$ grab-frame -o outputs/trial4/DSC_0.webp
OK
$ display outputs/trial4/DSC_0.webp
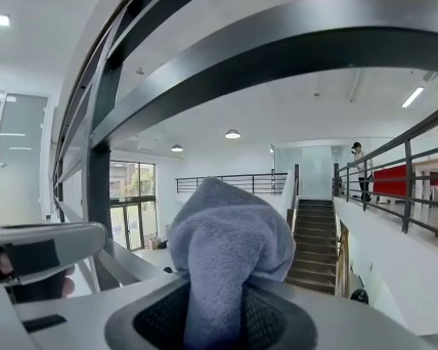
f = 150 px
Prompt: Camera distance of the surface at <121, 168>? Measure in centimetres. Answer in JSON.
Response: {"result_cm": 662}

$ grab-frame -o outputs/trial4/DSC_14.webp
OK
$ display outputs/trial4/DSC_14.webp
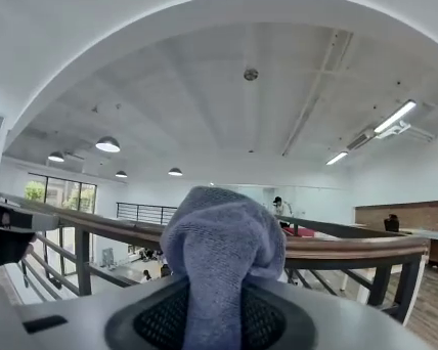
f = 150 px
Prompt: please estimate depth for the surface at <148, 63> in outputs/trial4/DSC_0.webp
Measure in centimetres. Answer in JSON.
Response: {"result_cm": 329}

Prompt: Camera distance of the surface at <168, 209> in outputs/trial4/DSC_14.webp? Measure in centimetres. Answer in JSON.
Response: {"result_cm": 708}

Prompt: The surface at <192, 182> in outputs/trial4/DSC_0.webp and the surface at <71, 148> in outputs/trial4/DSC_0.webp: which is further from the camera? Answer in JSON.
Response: {"result": "surface at <192, 182> in outputs/trial4/DSC_0.webp"}

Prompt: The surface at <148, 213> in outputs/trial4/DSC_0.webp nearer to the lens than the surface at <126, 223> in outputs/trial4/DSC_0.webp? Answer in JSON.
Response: {"result": false}

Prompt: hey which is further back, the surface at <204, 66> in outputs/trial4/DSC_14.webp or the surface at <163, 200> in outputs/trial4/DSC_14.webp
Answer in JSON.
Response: {"result": "surface at <163, 200> in outputs/trial4/DSC_14.webp"}

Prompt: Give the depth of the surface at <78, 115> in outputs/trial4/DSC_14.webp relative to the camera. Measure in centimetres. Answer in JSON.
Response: {"result_cm": 360}

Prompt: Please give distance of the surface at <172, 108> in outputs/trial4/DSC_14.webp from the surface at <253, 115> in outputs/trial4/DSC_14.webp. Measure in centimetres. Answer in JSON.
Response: {"result_cm": 225}

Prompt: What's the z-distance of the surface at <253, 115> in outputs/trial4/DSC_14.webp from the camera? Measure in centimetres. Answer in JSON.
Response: {"result_cm": 431}

